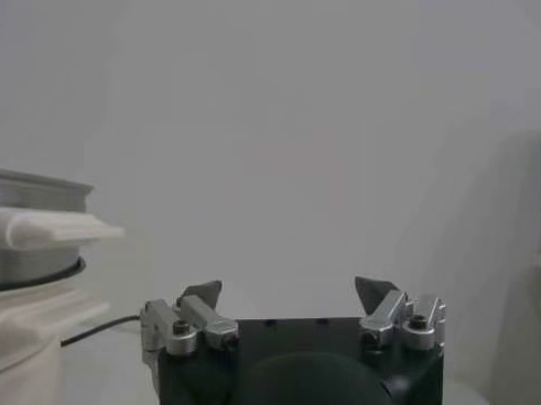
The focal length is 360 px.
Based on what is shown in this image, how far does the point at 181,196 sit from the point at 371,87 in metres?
0.364

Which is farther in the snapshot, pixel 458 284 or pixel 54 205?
pixel 458 284

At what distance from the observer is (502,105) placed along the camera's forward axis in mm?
600

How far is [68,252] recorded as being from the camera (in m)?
0.302

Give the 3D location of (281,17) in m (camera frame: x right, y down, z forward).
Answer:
(0.019, -0.310, 0.609)

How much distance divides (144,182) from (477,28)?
61.6 centimetres

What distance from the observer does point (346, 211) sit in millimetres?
594

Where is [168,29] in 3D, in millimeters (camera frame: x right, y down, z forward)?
(-171, -290, 613)

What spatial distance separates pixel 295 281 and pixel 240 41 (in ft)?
1.338

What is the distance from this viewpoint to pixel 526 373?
22.92 inches

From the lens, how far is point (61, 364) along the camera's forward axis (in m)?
0.332

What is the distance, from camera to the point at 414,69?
1.974 feet

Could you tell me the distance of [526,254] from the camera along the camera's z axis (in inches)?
23.21

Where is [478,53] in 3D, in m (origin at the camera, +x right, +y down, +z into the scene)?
(0.352, -0.252, 0.603)

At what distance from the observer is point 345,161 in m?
0.597

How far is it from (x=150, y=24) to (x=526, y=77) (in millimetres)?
640

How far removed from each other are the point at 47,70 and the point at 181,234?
14.00 inches

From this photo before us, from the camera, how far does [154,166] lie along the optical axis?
23.79 inches

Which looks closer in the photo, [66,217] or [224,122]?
[66,217]

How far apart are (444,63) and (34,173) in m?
0.710

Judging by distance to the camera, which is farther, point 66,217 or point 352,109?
point 352,109
